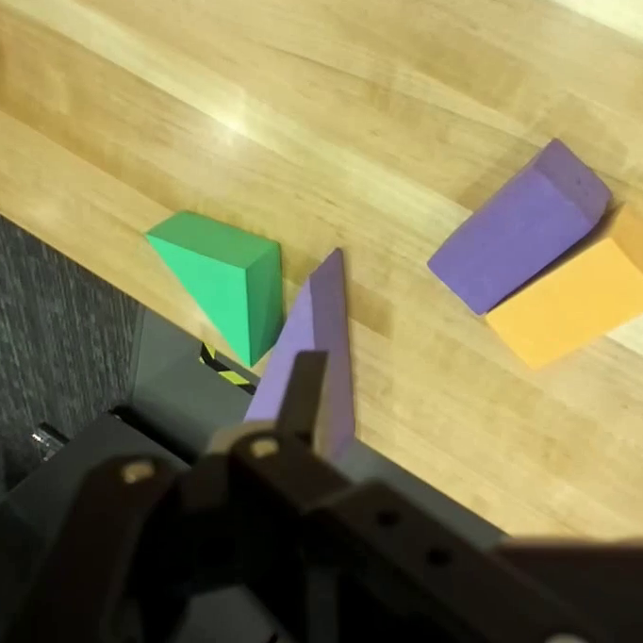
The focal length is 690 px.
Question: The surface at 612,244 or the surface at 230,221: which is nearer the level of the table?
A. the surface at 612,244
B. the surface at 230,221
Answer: B.

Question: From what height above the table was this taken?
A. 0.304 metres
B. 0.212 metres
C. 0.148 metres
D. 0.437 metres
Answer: A.

